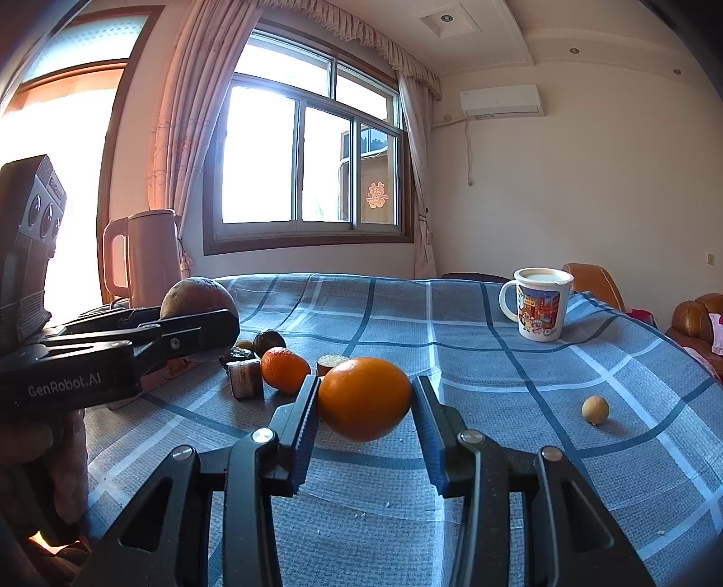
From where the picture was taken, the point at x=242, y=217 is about 138.4 centimeters away.
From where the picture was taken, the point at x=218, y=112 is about 92.9 centimeters away.
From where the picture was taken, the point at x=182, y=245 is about 102.4 centimeters away.
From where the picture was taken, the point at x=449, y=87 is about 210.4 centimeters away.
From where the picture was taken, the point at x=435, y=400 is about 9.7 centimeters away.
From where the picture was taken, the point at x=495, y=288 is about 47.6 centimeters away.
